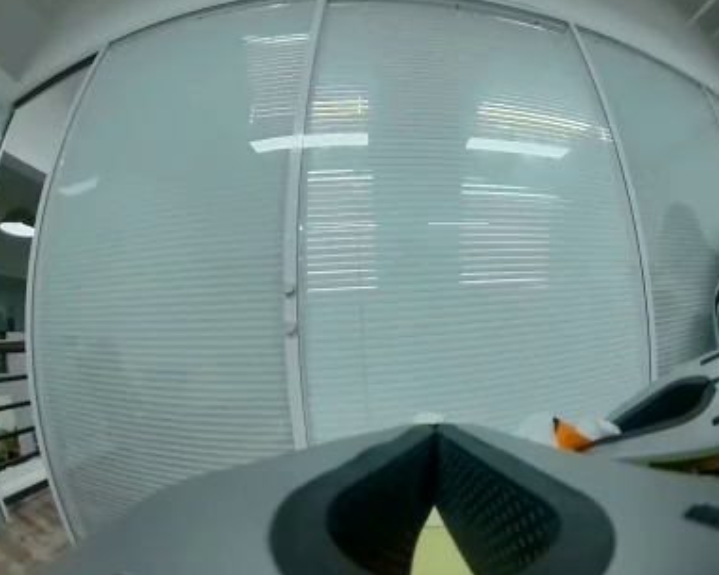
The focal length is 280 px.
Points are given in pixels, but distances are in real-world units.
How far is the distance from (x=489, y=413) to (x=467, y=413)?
5.9 cm

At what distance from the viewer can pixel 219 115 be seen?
2.491 feet

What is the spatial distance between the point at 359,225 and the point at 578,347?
0.668 m

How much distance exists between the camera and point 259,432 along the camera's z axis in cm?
66.5

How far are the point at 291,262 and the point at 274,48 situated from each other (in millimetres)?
731

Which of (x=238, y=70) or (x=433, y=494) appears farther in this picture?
(x=238, y=70)

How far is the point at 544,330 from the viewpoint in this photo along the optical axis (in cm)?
62.1

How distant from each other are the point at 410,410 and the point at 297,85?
0.951m

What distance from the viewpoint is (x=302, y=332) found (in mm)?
682

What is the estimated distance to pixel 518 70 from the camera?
71.4cm

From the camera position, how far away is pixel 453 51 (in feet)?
2.424

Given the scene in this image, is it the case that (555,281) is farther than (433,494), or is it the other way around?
(555,281)

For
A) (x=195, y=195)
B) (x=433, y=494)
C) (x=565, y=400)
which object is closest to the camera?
(x=433, y=494)

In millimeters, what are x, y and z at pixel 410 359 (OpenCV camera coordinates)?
(116, 171, 653)

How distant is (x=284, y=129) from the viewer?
29.29 inches

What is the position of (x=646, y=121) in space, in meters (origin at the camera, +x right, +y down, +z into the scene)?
(1.057, -0.671, 0.645)

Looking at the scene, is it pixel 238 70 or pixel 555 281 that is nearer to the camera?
pixel 555 281

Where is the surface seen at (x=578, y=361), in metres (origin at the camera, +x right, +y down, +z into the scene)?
(0.576, 0.204, 0.601)

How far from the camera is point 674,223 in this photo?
59.3 cm

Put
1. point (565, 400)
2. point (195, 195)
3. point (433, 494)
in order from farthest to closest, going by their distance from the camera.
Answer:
point (195, 195) → point (565, 400) → point (433, 494)

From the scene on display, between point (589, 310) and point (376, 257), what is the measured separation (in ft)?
1.978

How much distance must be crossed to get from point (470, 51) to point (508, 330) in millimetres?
913

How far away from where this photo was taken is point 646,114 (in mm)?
649
